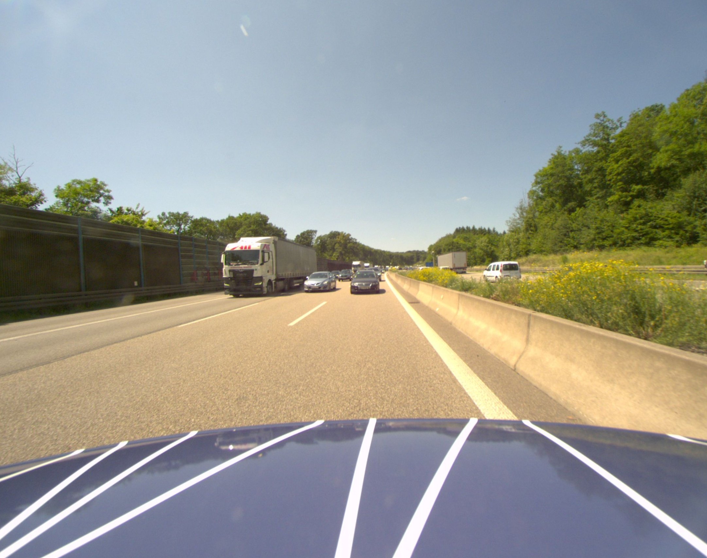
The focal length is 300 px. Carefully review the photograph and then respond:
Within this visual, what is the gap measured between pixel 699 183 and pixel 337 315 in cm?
3631

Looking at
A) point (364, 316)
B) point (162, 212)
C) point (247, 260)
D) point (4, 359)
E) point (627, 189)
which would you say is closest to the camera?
point (4, 359)

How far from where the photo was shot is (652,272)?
21729 millimetres

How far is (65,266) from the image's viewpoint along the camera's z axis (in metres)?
16.0

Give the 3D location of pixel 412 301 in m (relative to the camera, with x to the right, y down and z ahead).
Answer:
(2.90, 1.06, 14.17)

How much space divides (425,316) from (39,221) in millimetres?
18324

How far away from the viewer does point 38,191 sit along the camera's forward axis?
73.9 feet

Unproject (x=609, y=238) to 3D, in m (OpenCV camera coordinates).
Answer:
(31.16, -4.86, 34.00)

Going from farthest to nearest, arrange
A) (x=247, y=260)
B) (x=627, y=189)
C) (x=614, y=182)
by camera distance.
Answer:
(x=614, y=182) → (x=627, y=189) → (x=247, y=260)

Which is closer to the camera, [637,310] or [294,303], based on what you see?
[637,310]

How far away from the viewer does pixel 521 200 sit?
6717 centimetres

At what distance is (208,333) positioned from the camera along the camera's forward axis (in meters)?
8.83

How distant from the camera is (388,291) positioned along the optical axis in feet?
65.4

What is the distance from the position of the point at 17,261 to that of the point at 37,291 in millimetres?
1531

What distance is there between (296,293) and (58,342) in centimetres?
1414

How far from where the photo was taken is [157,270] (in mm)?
22275

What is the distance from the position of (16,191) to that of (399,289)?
990 inches

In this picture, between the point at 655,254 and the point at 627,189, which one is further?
the point at 627,189

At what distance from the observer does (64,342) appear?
8.41 metres

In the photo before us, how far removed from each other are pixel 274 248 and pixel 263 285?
10.7ft

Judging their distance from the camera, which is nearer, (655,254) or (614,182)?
(655,254)

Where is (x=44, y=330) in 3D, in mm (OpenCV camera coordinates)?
(-10200, 1676, 10707)

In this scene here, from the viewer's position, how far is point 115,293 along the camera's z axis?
692 inches
